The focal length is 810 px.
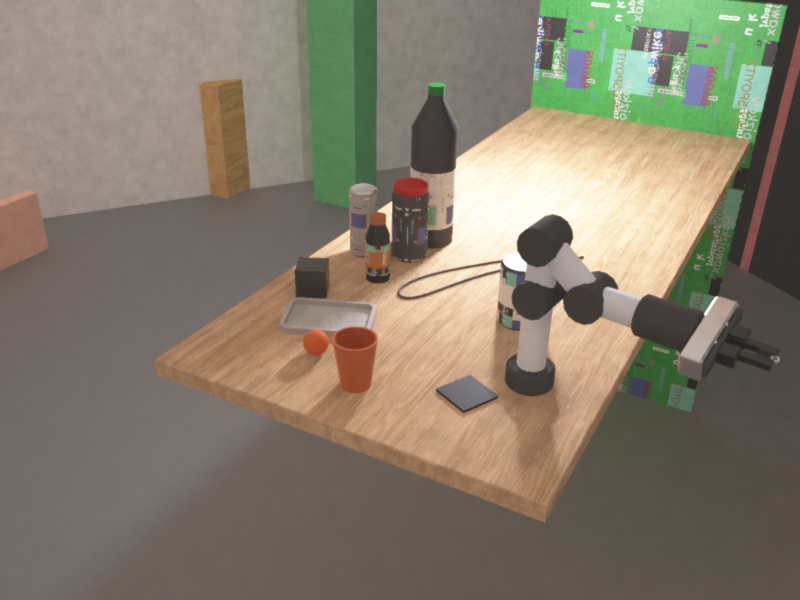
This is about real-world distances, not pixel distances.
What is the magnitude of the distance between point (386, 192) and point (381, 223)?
2944 mm

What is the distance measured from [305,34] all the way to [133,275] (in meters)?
1.54

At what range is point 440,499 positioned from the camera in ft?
7.55

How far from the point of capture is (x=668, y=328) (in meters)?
1.01

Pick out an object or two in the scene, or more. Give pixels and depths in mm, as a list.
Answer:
- bottle (377, 249): 1435 mm
- tray (326, 315): 1360 mm

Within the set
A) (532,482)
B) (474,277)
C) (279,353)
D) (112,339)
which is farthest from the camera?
(112,339)

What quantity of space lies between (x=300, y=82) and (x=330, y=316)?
3086mm

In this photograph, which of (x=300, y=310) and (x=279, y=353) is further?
(x=300, y=310)

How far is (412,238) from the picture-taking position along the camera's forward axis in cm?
151.3

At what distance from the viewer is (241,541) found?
2.15 m

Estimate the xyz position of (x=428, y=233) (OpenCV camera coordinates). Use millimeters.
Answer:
(56, -130, 1584)

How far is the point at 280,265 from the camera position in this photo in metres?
3.56

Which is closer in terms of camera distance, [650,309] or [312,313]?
[650,309]

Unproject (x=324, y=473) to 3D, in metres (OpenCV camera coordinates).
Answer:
(-0.222, 0.511, 2.389)

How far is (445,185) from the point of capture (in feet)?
5.05

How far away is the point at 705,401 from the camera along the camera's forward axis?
2.73 meters

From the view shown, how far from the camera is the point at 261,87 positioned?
13.515 ft

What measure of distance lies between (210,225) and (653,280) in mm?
2809
